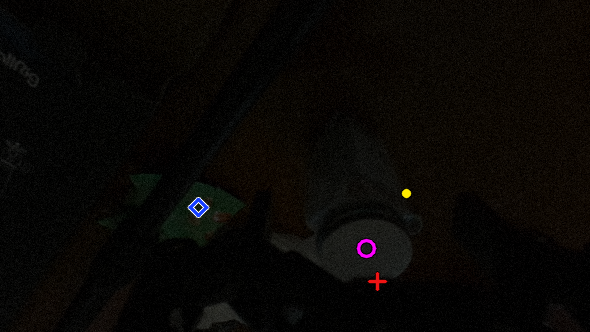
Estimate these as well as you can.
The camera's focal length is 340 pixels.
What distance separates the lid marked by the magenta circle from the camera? Estimated at 0.157 m.
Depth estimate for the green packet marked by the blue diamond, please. About 0.260 m from the camera.
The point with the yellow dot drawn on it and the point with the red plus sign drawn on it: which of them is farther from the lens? The point with the yellow dot drawn on it, it's more distant.
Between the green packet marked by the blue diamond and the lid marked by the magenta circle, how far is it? That's roughly 0.149 m.
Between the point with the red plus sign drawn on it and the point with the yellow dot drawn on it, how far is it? It's about 0.177 m.
